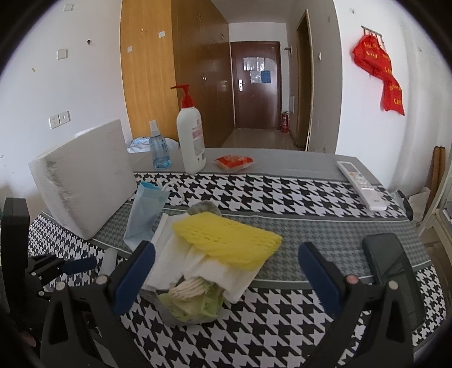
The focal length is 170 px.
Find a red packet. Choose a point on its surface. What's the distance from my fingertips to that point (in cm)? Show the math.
Where the fingertips would meet: pixel (227, 240), depth ~ 12.9 cm
Red packet: pixel (233, 162), depth ~ 37.5 cm
Forward = object depth - fingertip depth = 37.5 - 12.9 = 24.6 cm
Right of the fingertips ~ 1.5 cm
Down from the fingertips ~ -10.3 cm
Distance = sqrt(forward**2 + right**2 + down**2) = sqrt(24.6**2 + 1.5**2 + (-10.3)**2) = 26.7 cm
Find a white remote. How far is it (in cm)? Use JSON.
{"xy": [362, 184], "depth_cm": 27.6}
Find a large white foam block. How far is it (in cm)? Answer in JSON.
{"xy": [82, 177], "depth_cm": 20.2}
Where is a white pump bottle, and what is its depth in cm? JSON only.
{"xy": [191, 141], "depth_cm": 34.8}
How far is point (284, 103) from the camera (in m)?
3.21
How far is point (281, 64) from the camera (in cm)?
272.1
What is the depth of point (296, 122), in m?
2.54
